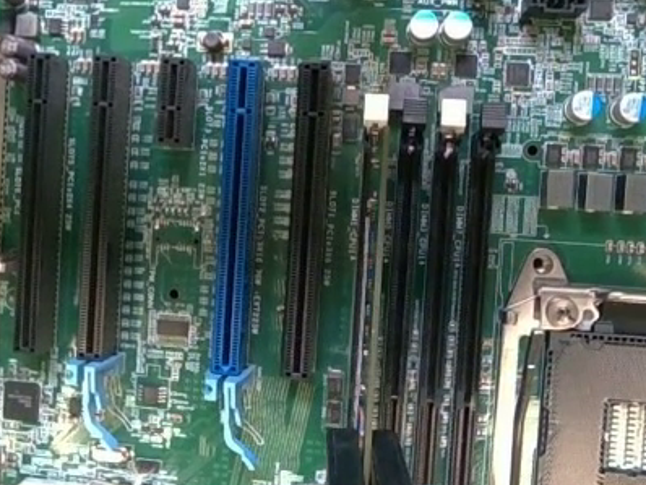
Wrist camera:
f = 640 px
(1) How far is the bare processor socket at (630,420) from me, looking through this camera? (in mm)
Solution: It's about 184mm away.
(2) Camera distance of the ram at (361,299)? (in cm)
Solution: Somewhere near 18.9cm.
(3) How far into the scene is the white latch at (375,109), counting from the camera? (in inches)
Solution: Looks like 6.6in.
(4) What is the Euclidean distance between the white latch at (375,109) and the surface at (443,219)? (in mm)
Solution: 39mm or so.
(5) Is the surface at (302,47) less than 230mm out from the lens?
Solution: Yes
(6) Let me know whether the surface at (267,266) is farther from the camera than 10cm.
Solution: Yes
